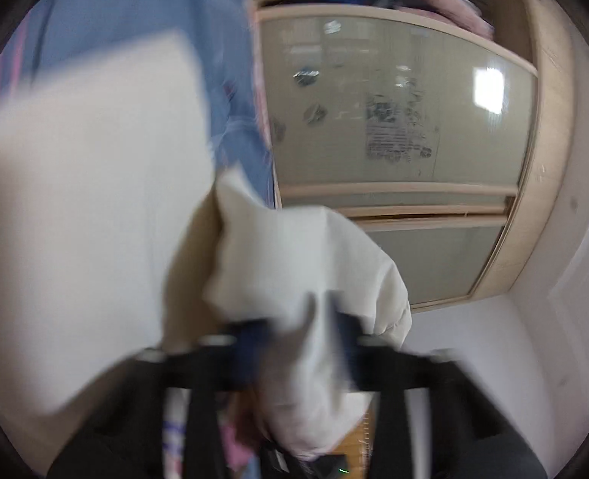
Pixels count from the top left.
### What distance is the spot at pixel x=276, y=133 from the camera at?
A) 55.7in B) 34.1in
B

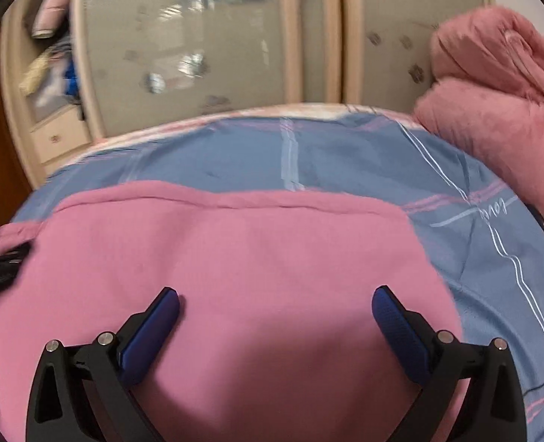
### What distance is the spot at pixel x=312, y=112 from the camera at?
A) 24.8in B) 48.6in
A

